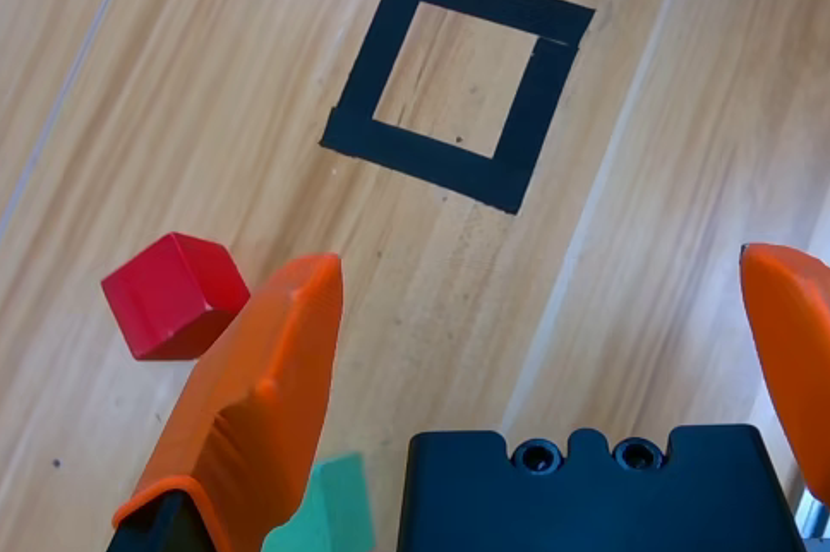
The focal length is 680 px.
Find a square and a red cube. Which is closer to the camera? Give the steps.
Square: at (421, 156), depth ≈ 31.2 cm
Red cube: at (174, 295), depth ≈ 28.0 cm
Compare the depths: 28.0 < 31.2
Answer: red cube
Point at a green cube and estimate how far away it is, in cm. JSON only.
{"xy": [323, 523], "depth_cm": 25.1}
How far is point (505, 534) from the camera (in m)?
0.07
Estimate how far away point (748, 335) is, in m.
0.27
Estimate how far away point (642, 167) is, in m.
0.29
